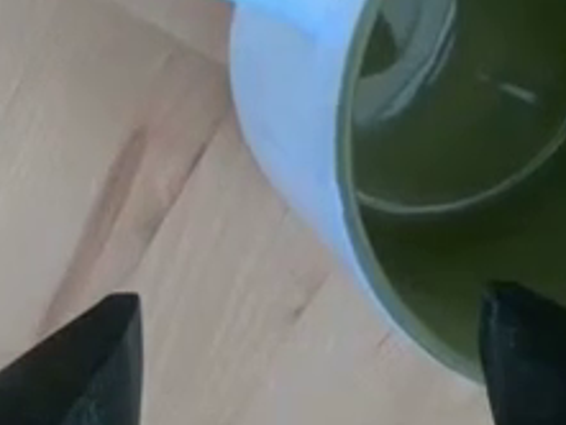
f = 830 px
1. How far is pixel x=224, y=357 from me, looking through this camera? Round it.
0.23 meters
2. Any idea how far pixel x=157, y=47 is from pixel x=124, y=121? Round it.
0.02 meters
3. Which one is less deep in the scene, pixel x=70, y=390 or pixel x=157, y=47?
Pixel x=70, y=390
